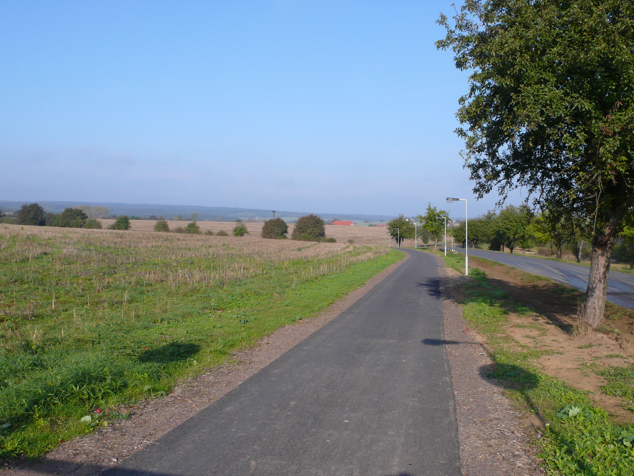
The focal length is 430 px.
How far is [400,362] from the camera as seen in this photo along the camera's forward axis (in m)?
8.20

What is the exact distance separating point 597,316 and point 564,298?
765 centimetres

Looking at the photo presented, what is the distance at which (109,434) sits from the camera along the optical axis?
5.26 metres

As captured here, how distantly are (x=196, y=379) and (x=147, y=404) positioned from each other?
117 centimetres

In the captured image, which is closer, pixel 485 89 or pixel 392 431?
pixel 392 431

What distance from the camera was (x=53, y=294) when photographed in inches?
566

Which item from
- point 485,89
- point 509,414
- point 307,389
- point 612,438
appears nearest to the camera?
point 612,438

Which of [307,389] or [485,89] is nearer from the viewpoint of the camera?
[307,389]

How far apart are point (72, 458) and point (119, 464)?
0.57 m

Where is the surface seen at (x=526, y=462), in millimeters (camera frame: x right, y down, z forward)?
(2236, 2400, 4405)

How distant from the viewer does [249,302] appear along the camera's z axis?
15.1 meters

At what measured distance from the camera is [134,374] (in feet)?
23.2

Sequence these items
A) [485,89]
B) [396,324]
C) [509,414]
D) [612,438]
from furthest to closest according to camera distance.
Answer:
1. [396,324]
2. [485,89]
3. [509,414]
4. [612,438]

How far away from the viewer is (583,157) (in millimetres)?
8633

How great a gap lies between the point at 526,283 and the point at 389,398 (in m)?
20.1

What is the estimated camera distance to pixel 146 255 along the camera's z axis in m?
32.4

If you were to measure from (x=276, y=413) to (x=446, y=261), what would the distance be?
1527 inches

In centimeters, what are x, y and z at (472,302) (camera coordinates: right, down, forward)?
(592, 244, 1579)

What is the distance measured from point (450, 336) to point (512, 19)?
7.42 metres

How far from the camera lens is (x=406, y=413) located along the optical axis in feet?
18.8

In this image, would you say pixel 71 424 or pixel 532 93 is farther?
pixel 532 93

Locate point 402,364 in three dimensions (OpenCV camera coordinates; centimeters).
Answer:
(164, 241, 804)

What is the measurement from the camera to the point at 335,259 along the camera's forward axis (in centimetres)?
3533
